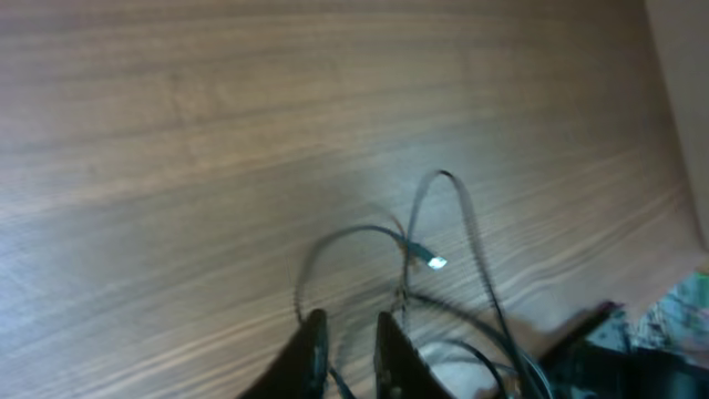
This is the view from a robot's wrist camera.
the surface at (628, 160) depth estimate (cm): 66.7
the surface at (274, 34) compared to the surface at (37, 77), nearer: surface at (37, 77)
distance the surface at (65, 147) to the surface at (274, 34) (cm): 21.5
